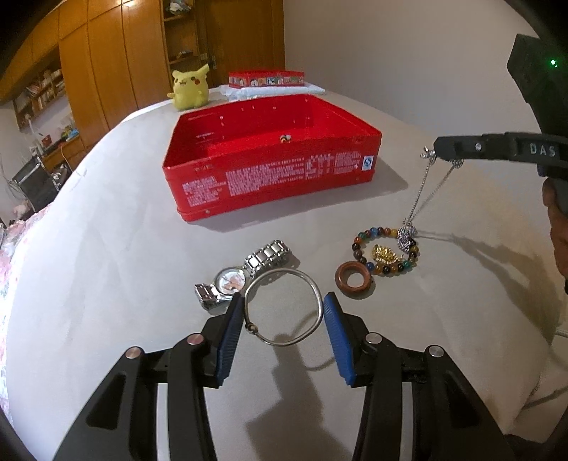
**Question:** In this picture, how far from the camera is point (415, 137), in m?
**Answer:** 0.406

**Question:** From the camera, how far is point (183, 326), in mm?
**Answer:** 144

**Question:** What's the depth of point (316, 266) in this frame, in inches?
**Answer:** 7.1

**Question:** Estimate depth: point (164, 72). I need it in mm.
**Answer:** 1304

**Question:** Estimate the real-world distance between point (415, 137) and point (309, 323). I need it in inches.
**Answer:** 19.4

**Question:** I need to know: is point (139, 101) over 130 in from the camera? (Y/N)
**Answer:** N

